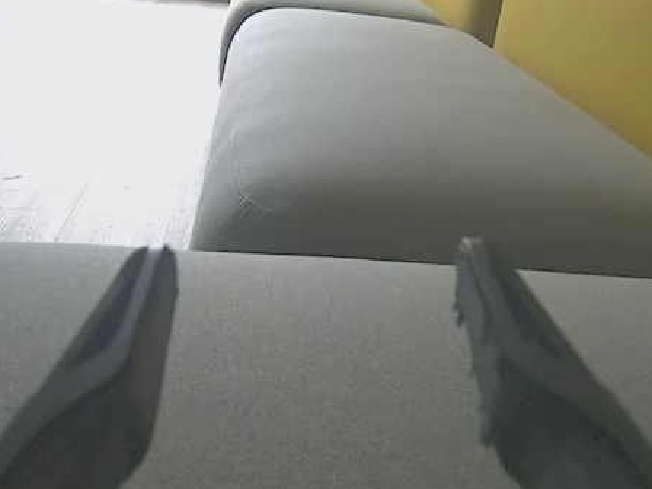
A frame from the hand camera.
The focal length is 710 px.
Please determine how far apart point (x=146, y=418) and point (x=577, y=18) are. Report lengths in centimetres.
132.2 centimetres
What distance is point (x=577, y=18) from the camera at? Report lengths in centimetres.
124.8 centimetres
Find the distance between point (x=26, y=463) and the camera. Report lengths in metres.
0.069 metres
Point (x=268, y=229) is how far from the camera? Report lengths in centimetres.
66.4 centimetres
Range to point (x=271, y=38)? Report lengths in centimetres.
125.9 centimetres
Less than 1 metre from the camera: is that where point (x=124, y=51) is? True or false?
false
